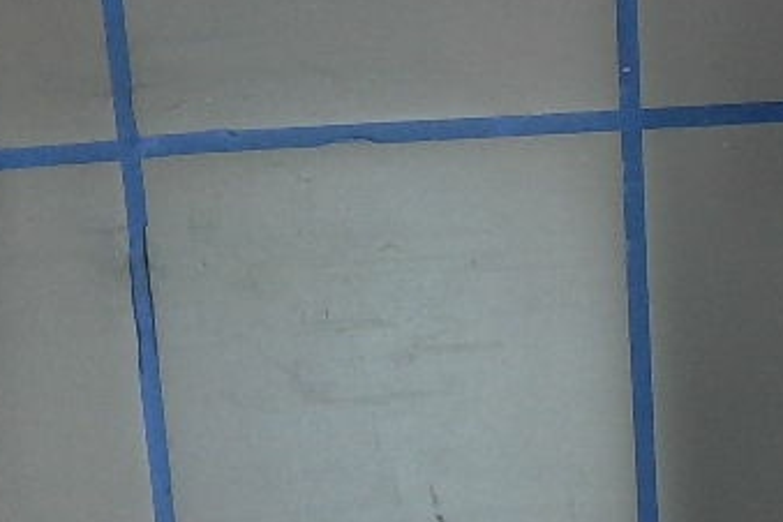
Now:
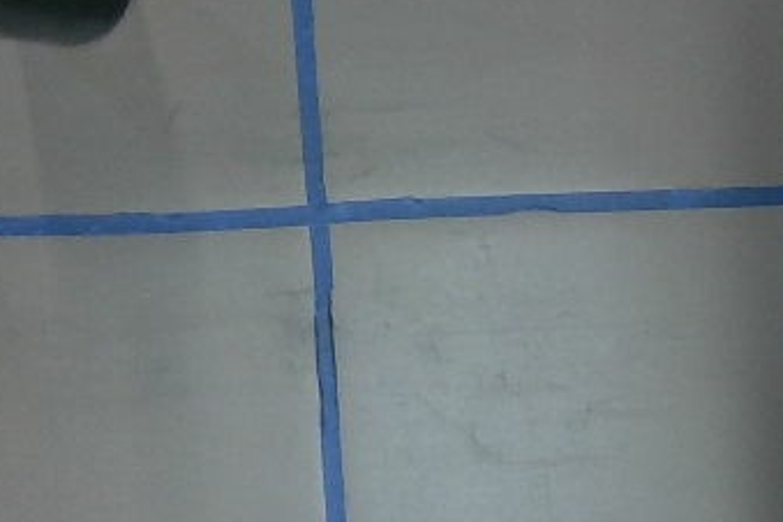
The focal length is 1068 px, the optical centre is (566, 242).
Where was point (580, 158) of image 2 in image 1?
[398, 85]
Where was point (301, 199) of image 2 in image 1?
[111, 134]
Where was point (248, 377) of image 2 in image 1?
[62, 320]
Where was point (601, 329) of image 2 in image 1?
[425, 261]
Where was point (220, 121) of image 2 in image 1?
[23, 53]
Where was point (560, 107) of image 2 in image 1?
[375, 33]
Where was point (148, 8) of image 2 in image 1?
out of view
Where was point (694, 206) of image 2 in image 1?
[515, 134]
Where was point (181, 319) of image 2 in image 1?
out of view
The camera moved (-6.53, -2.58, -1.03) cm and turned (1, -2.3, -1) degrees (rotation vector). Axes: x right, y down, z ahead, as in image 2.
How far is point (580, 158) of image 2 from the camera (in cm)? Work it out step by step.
Match in image 1: (398, 85)
Lens distortion: small
With the camera's turn undone = (398, 85) rotated by (-1, 2.3, 1) degrees = (445, 102)
Parallax in x = 445 - 580 = -135 px
Pixels from centre = 445 - 566 = -121 px
Depth = (focal length * move right - pixels from centre * move ahead) / parallax = (1068 * (-6.53) - (-121) * (-1.03)) / (-135) = (-6974.04 - 124.63) / (-135) = -7098.67 / (-135) = 52.6 cm
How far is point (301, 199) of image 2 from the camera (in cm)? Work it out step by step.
Match in image 1: (111, 134)
Lens distortion: small
With the camera's turn undone = (111, 134) rotated by (-1, 2.3, 1) degrees = (163, 147)
Parallax in x = 163 - 301 = -138 px
Pixels from centre = 163 - 566 = -403 px
Depth = (focal length * move right - pixels from centre * move ahead) / parallax = (1068 * (-6.53) - (-403) * (-1.03)) / (-138) = (-6974.04 - 415.09) / (-138) = -7389.13 / (-138) = 53.5 cm
